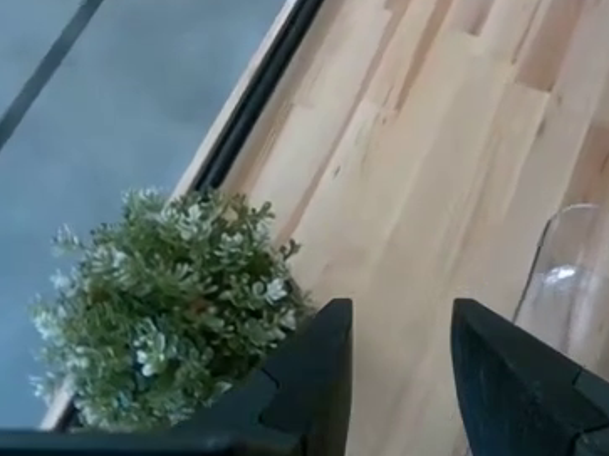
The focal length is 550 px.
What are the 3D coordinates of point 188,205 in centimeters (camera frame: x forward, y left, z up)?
(34.2, 7.0, 1.4)

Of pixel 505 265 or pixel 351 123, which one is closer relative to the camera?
pixel 505 265

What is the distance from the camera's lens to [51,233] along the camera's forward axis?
1667 millimetres

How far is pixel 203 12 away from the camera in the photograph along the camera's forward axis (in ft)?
6.043

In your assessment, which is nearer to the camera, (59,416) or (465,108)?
(59,416)

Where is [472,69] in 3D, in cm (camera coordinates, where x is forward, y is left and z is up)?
(54.9, -17.4, 16.4)

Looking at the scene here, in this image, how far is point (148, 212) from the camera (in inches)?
13.56

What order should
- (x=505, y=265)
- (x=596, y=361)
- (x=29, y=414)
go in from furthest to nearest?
(x=29, y=414), (x=505, y=265), (x=596, y=361)

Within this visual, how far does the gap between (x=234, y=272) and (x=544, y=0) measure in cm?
46.4

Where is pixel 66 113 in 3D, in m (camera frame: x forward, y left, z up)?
(1.823, 0.758, 0.369)

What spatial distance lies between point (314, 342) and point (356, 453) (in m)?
0.402

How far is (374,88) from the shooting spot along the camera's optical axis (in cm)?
56.9

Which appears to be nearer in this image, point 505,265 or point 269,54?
point 505,265

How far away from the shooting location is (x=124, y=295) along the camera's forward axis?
32.2 centimetres

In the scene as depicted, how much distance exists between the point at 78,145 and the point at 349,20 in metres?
1.378

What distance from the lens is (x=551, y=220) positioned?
1.552 ft

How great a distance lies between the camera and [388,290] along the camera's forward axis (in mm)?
488

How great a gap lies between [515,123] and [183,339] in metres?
0.384

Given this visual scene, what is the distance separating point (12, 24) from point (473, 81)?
2011 millimetres

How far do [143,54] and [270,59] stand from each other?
1.383 meters

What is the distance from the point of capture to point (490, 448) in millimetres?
82

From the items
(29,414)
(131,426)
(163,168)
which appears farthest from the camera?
(163,168)

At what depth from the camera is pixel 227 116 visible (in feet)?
1.911
